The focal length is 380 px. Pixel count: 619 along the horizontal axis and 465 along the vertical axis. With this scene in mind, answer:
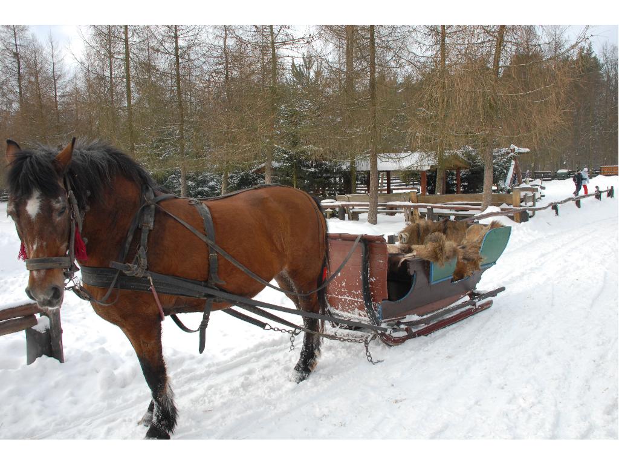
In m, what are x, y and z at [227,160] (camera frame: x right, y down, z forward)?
(-2.80, -2.45, 13.08)

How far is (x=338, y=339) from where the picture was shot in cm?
358

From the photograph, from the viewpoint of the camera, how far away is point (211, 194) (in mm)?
20266

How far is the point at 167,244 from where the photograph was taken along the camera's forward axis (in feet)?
8.77

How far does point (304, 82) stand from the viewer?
41.9 feet

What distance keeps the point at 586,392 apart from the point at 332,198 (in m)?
17.7

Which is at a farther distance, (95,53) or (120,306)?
(95,53)

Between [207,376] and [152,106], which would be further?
[152,106]

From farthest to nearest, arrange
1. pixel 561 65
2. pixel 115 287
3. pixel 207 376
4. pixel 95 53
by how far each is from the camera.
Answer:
pixel 95 53 → pixel 561 65 → pixel 207 376 → pixel 115 287

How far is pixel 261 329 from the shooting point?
185 inches

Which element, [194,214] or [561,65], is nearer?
[194,214]

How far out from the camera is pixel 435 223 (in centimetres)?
529

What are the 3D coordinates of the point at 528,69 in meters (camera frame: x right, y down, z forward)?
(5.60, -4.18, 9.80)

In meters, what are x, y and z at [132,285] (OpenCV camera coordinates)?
(-1.15, 0.35, 2.50)

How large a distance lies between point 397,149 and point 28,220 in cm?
1175

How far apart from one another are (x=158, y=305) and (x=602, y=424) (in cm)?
312

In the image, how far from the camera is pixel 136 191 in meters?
2.66

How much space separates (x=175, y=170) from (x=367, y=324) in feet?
50.4

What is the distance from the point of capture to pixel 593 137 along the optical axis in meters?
27.9

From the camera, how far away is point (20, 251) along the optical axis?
228cm

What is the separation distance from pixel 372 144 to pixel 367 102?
3.89 feet

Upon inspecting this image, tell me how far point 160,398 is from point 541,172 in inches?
1747

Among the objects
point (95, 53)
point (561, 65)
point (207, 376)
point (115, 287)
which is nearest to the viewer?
point (115, 287)
